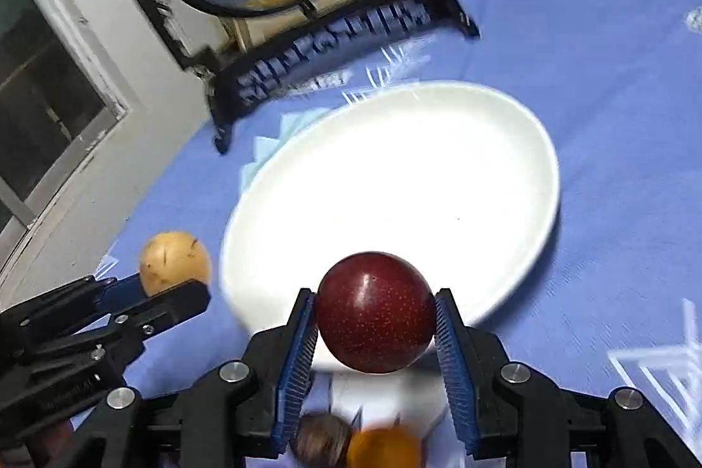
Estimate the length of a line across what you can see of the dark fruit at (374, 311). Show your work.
Physical span: about 3.7 cm
Edges: (374, 252), (374, 373)
Span in the image = 373 - 252 = 121 px
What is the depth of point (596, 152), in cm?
26.0
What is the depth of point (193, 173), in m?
0.510
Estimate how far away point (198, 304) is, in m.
0.177
